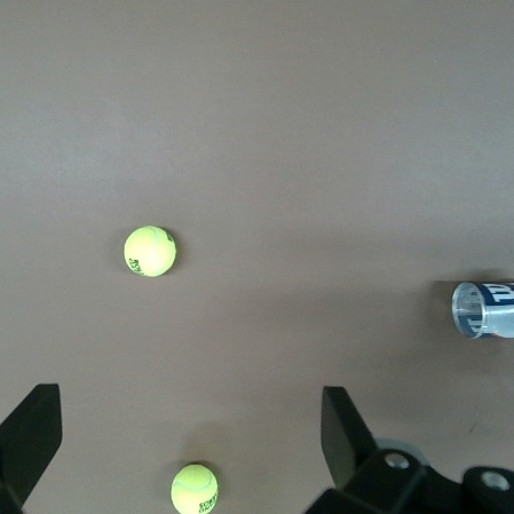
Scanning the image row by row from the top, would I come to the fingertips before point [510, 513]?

Yes.

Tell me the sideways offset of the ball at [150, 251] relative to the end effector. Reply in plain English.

To line the gripper up with the ball at [150, 251], it needs to move 3.1 inches to the left.

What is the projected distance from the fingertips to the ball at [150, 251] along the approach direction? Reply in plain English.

Measured along the approach axis, the fingertips are short of the ball at [150, 251] by 16.5 inches.

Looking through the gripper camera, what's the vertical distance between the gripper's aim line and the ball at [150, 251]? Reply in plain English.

The vertical component of the ball at [150, 251]'s offset from the gripper axis, in the wrist image, is 0.6 inches up.

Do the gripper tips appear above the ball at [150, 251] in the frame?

No.

